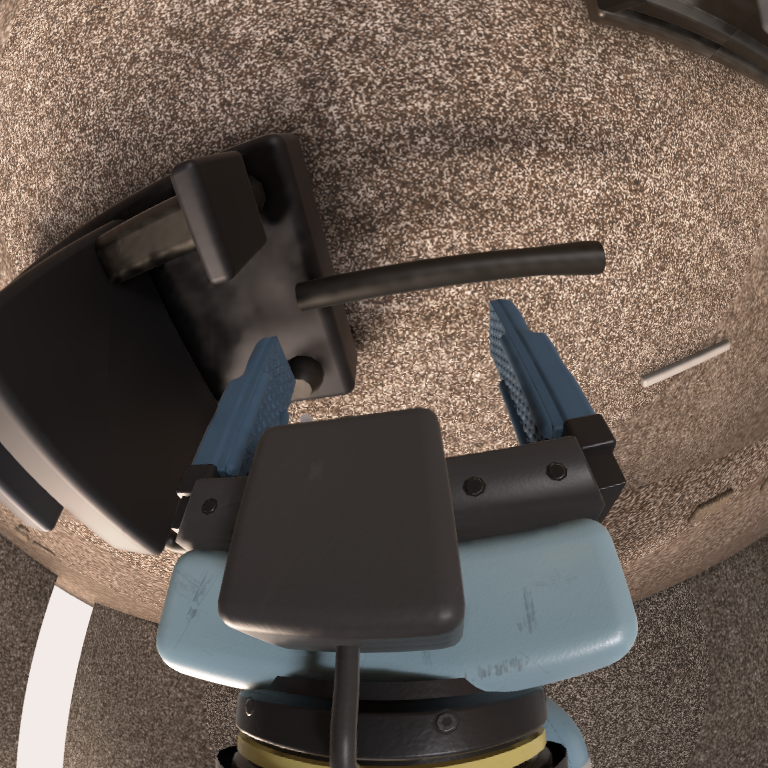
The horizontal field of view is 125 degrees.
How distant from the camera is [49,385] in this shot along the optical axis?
0.336 ft

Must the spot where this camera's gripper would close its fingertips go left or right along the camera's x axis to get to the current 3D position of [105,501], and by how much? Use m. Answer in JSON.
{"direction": "left", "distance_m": 0.134}

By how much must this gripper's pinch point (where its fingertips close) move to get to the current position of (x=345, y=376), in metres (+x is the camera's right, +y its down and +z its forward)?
(-0.027, 0.014, 0.082)

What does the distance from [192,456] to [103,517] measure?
3.18 inches

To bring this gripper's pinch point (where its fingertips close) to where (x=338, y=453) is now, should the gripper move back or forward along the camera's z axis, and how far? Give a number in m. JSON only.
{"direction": "back", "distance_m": 0.105}

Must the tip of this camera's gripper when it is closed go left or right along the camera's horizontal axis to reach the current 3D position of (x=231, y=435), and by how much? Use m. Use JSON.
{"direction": "left", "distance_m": 0.051}

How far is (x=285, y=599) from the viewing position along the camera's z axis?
3.5 centimetres

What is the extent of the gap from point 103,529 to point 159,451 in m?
0.058

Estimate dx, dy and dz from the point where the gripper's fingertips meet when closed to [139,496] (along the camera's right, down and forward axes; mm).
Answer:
(-131, 78, -8)

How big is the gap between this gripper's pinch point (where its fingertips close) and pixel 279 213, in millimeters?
92

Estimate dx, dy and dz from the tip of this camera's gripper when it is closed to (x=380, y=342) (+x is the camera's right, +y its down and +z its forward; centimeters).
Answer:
(-0.3, -1.4, 12.2)

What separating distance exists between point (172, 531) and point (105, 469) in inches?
3.88

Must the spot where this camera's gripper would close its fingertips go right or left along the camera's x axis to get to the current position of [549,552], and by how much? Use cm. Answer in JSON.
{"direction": "right", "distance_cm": 2.8}

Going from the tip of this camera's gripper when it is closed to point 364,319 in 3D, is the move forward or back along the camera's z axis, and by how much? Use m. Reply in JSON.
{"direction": "forward", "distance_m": 0.108}

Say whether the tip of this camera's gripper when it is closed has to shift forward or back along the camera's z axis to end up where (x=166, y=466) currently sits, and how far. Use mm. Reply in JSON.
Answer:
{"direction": "forward", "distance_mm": 19}

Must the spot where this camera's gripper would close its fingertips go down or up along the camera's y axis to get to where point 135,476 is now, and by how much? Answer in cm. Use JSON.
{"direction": "down", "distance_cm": 6.8}

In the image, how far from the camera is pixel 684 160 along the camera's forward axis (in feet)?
0.535

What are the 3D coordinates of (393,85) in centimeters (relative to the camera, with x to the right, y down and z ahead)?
(0.6, -17.9, 15.8)

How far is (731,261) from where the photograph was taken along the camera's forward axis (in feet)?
0.688

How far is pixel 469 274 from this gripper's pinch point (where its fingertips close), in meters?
0.056
